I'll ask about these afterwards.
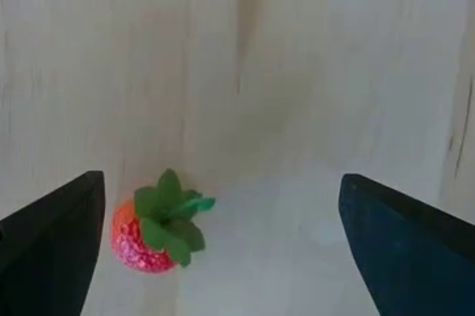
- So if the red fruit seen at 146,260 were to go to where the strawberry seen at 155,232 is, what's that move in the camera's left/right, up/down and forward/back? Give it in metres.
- Right 0.003 m, up 0.009 m, back 0.004 m
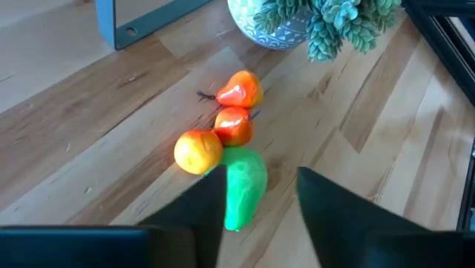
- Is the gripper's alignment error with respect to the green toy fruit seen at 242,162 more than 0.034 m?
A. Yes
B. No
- B.
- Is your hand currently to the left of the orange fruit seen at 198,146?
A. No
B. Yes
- A.
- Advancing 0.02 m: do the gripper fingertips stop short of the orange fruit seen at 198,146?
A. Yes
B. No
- A.
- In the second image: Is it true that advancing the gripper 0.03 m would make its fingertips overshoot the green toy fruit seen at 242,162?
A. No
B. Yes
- A.
